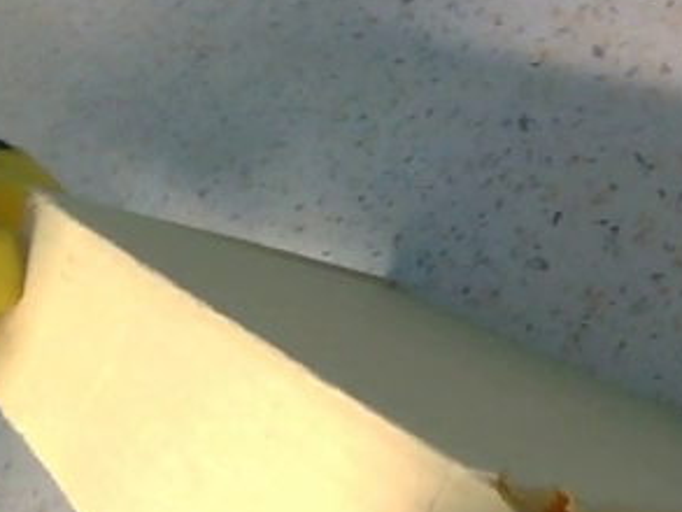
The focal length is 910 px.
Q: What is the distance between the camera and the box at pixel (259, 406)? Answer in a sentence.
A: Relative to the camera, the box at pixel (259, 406) sits at a depth of 118 millimetres.
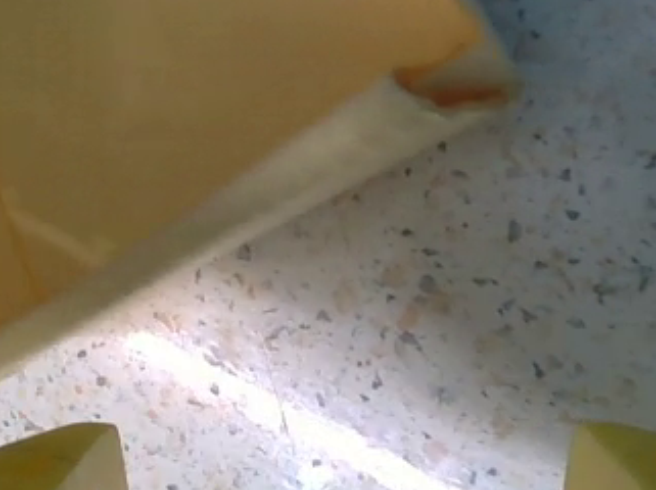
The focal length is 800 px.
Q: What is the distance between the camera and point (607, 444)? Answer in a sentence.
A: Relative to the camera, point (607, 444) sits at a depth of 84 millimetres.
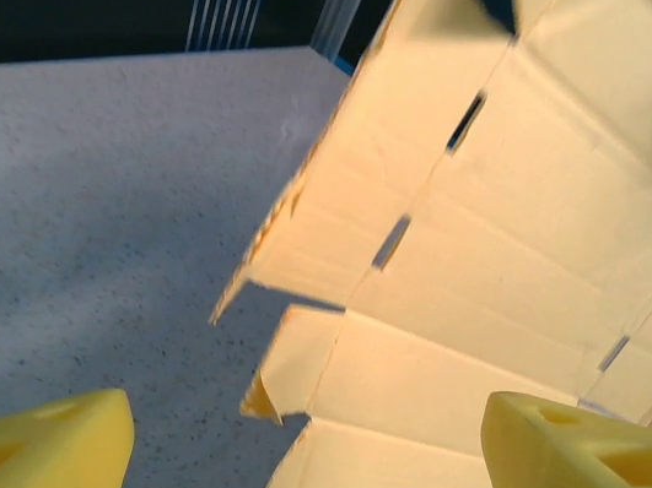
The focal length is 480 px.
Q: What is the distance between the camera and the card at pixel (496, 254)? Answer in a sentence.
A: Relative to the camera, the card at pixel (496, 254) sits at a depth of 182 millimetres.
